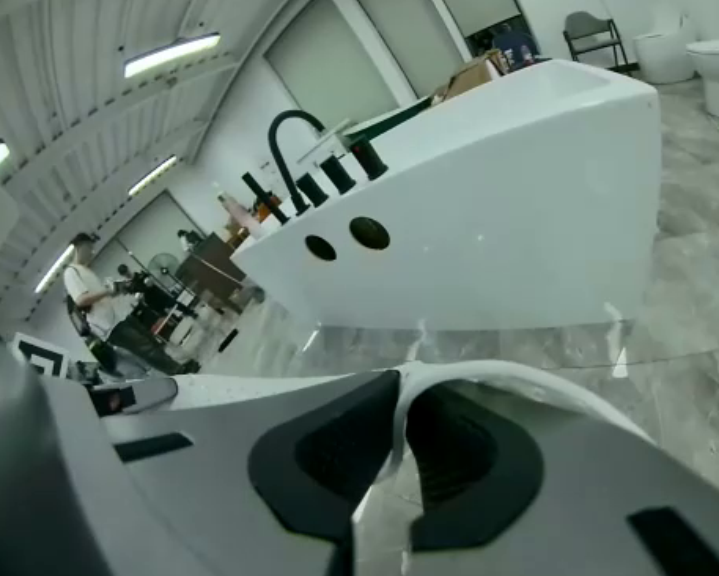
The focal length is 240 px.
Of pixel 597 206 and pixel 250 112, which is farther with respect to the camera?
pixel 250 112

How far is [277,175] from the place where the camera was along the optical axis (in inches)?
169.28

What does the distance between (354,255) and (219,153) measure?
242.02 inches

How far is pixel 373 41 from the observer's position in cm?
202.6

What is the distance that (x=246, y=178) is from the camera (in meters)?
0.636

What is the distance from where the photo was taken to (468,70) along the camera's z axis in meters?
1.053

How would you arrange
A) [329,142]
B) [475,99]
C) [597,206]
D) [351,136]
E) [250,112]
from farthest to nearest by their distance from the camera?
[250,112] > [329,142] > [351,136] > [475,99] > [597,206]

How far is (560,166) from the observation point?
0.242 metres

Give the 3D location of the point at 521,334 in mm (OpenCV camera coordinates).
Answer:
(469, 152, 600)

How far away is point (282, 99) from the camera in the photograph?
3.204 meters

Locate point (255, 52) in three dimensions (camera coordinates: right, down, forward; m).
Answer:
(-1.880, -3.606, 2.662)

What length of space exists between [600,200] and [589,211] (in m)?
0.028

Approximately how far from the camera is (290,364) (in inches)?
50.40

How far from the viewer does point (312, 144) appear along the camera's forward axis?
3674 millimetres

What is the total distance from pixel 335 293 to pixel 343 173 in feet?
1.643

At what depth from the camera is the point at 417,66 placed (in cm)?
216.9

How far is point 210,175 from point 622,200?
7.166m

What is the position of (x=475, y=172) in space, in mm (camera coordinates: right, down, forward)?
(185, -187, 325)

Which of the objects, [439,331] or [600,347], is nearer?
[600,347]

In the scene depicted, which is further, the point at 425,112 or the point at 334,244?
the point at 425,112

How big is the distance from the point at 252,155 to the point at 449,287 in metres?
5.351

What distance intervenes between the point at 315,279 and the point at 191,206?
6.237 m

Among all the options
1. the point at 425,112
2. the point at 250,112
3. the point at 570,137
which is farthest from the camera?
the point at 250,112
